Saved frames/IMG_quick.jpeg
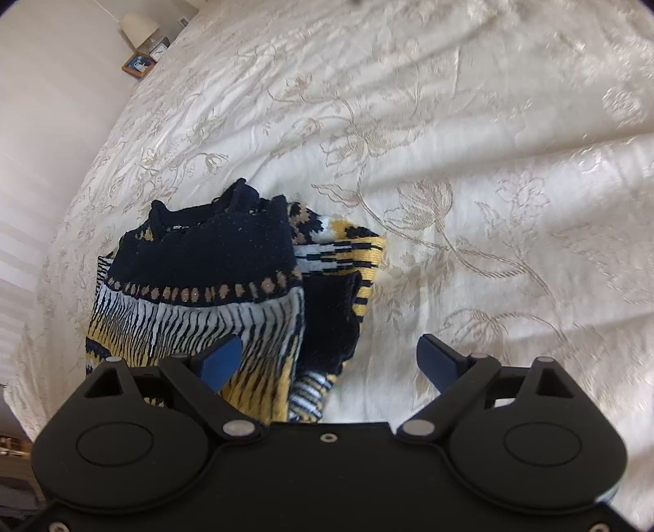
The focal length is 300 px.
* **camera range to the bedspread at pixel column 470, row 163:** 19.3cm
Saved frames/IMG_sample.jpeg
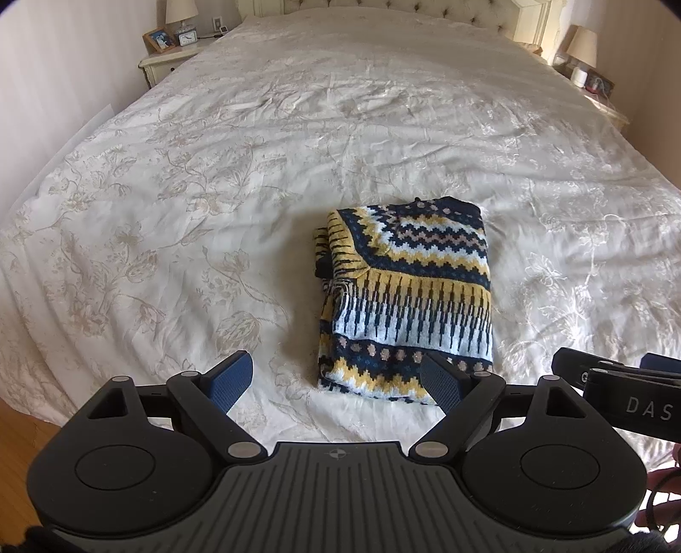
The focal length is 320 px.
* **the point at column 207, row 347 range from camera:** 39.6cm
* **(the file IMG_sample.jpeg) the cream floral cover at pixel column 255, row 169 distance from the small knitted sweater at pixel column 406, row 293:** 40.6cm
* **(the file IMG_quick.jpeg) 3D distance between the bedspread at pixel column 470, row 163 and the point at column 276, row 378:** 19.4cm
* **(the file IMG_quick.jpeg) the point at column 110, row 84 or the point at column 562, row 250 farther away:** the point at column 110, row 84
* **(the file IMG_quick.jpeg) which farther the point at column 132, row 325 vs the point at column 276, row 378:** the point at column 132, row 325
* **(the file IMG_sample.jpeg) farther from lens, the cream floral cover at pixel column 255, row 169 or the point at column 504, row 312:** the cream floral cover at pixel column 255, row 169
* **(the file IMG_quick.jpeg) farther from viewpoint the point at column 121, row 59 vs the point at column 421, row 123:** the point at column 121, row 59
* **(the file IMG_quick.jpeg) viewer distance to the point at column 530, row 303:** 14.2cm
